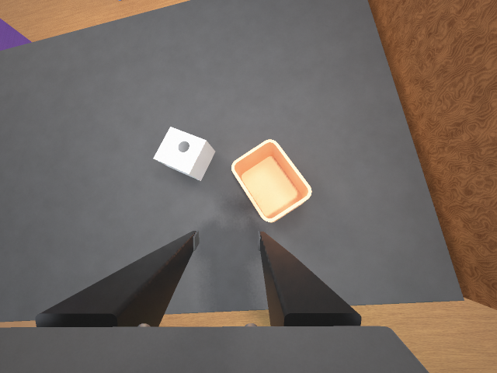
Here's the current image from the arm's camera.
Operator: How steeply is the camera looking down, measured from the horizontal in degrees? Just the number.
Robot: 75
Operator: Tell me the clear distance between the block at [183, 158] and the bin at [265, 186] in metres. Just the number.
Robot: 0.079
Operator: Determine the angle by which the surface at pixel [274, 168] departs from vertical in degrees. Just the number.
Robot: 90
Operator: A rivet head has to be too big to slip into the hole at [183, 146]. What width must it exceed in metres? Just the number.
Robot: 0.025
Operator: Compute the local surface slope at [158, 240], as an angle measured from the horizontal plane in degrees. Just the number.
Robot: 0
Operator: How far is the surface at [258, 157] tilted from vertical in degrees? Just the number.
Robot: 1
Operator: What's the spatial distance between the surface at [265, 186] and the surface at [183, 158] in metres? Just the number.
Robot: 0.181
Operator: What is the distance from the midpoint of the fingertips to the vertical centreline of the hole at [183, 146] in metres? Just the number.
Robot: 0.223
